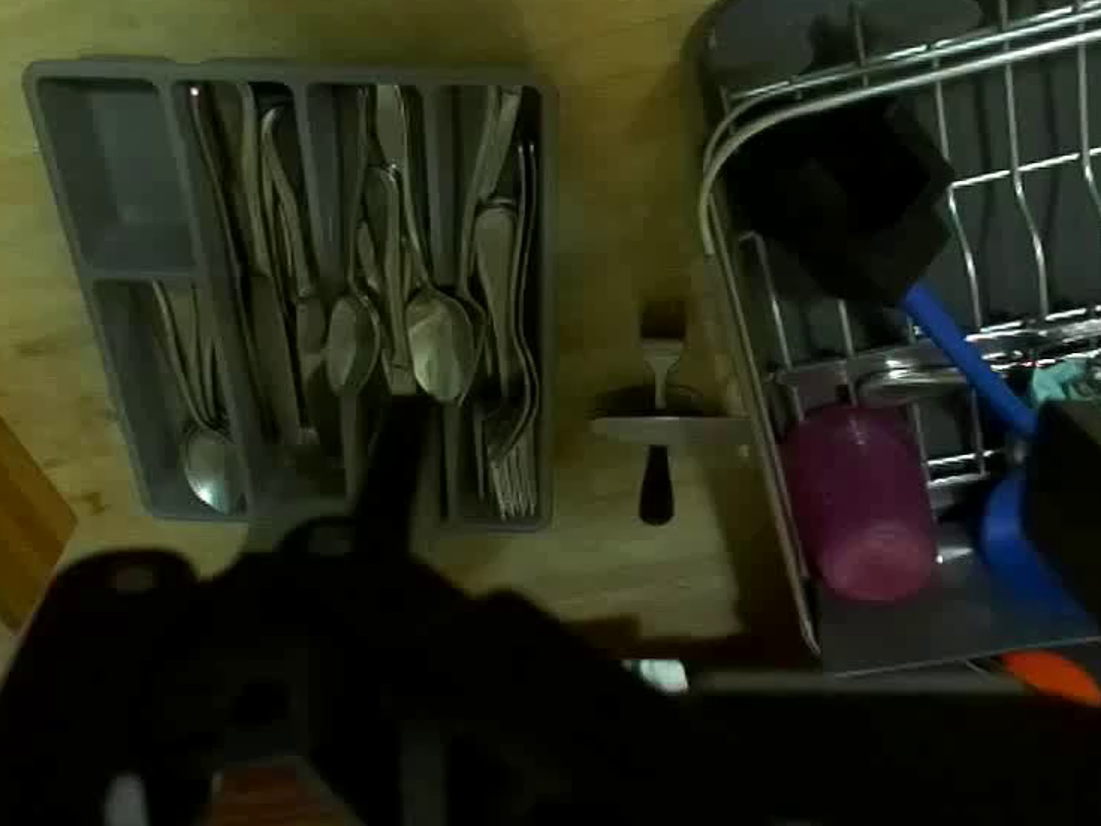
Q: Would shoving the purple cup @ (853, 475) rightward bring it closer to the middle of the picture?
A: no
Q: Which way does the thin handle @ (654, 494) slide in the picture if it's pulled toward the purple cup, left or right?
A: right
